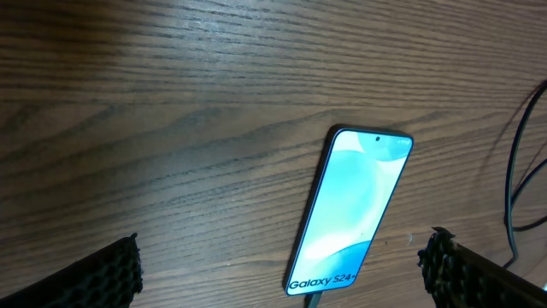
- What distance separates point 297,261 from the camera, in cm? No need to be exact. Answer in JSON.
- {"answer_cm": 23}
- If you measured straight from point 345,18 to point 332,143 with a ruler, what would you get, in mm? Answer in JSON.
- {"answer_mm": 78}
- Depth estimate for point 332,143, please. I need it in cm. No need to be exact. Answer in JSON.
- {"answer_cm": 19}
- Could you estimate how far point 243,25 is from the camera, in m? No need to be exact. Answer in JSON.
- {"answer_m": 0.15}
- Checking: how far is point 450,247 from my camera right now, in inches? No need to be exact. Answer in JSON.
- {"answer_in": 3}
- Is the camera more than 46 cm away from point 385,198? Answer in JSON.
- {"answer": false}
